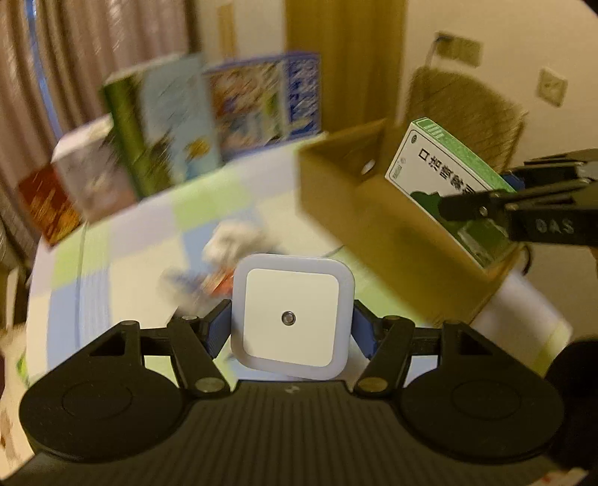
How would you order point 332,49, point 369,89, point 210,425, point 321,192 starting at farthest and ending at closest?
point 369,89 > point 332,49 > point 321,192 > point 210,425

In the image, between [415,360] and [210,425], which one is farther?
[415,360]

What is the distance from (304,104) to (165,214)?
1.310 feet

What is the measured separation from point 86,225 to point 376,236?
1.757ft

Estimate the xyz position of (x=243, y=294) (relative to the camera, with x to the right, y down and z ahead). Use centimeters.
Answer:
(-2.3, 2.7, 12.7)

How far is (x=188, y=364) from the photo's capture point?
6.8 cm

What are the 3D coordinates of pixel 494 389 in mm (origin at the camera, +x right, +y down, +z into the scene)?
(49, 37, 47)

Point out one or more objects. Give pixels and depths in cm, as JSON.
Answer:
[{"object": "checked tablecloth", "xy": [150, 239], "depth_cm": 43.9}, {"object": "cardboard box", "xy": [374, 209], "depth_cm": 31.0}, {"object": "white square night light", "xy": [292, 316], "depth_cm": 12.3}]

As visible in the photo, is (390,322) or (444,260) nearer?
(390,322)

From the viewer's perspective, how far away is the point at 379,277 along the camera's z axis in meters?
0.364

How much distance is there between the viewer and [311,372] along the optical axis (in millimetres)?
117

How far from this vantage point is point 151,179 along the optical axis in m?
0.494

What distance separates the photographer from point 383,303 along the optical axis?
34.6 centimetres

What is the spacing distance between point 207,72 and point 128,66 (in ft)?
2.522

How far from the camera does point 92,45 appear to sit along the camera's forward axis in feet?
2.295

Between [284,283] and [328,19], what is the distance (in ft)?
2.477

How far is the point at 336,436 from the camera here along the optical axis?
4.4 centimetres

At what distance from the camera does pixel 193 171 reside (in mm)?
544
